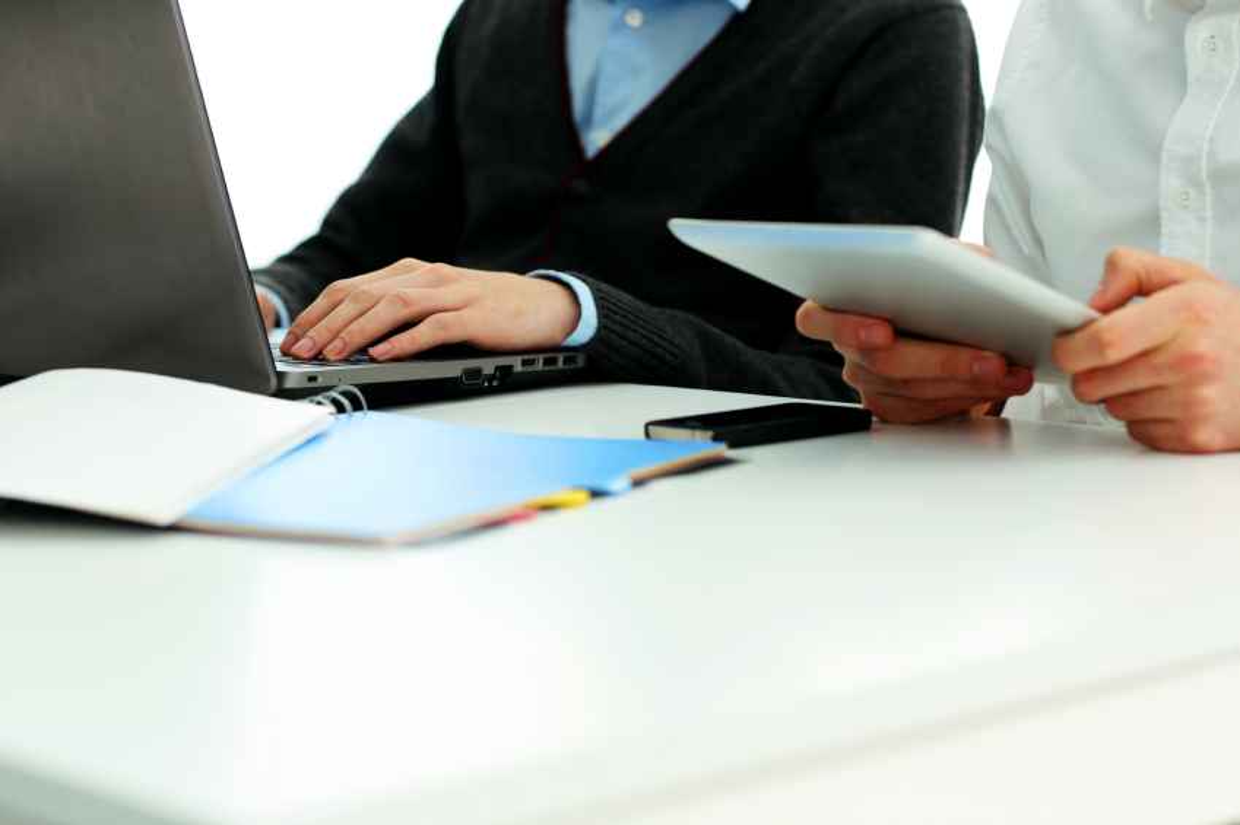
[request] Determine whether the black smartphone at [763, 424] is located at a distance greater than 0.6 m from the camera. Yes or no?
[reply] yes
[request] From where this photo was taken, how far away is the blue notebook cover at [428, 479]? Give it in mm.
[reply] About 795 mm from the camera.
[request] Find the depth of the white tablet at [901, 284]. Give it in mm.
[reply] Roughly 846 mm from the viewpoint.
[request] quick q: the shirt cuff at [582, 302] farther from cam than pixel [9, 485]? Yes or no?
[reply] yes
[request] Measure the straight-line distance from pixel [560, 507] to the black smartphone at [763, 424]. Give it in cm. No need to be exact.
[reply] They're about 16 cm apart.
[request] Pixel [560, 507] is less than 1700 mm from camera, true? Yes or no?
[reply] yes
